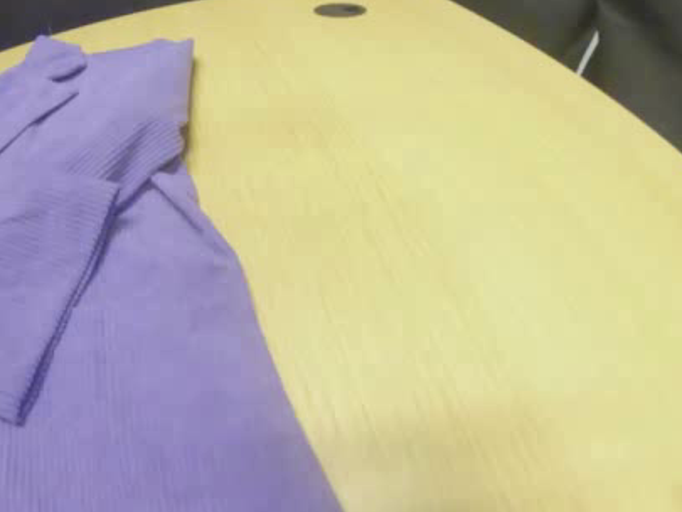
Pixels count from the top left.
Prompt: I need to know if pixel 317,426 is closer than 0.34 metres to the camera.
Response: yes

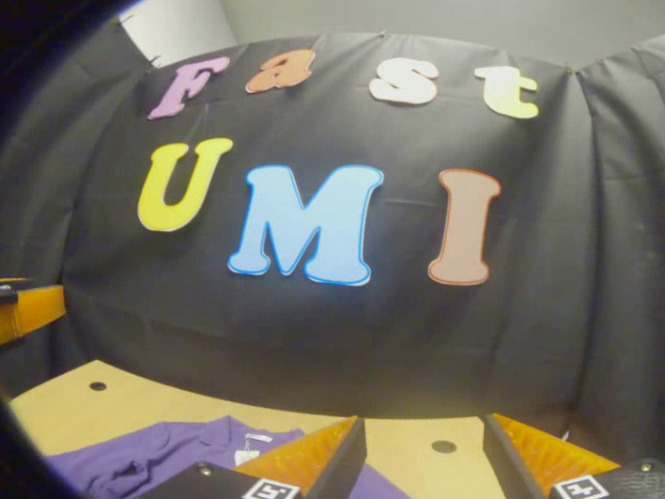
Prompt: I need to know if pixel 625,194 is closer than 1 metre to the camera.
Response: yes

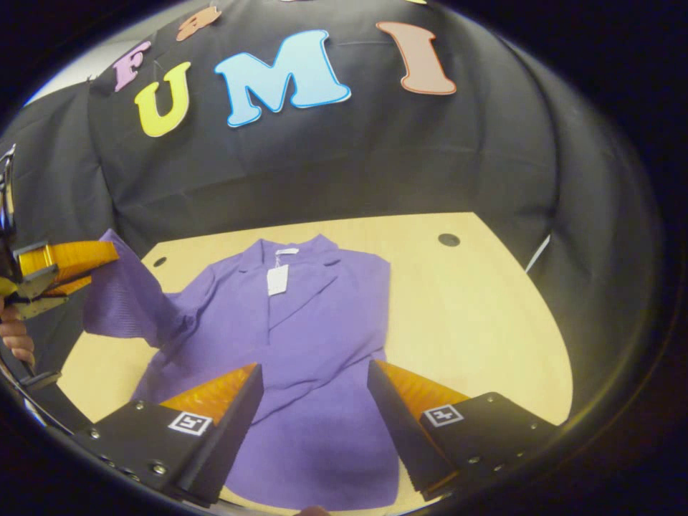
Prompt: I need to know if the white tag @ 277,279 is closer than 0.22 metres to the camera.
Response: no

